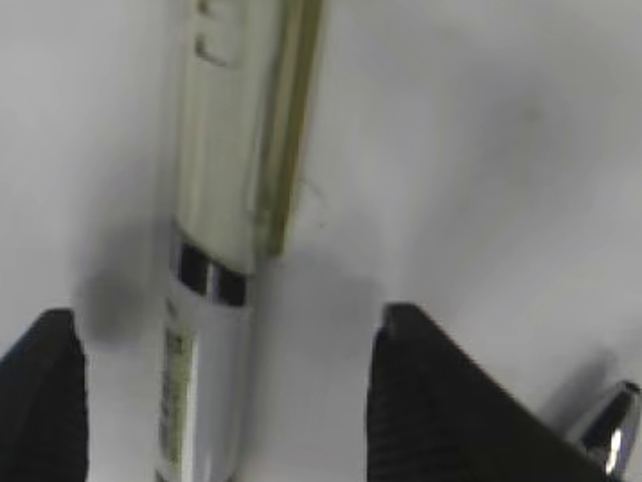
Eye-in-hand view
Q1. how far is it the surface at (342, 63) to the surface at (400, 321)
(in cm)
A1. 3.3 cm

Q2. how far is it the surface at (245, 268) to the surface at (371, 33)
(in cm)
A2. 3.3 cm

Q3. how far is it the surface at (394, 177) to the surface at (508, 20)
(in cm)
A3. 2.4 cm

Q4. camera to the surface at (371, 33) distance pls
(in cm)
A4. 10.6 cm

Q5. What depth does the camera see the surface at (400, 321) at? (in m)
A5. 0.113 m

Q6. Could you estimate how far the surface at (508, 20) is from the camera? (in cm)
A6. 10.7 cm

